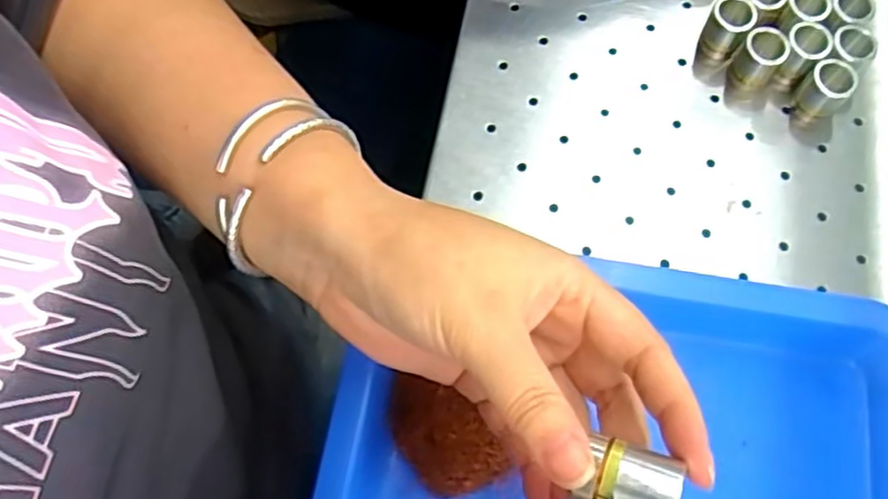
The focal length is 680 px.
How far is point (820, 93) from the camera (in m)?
0.346
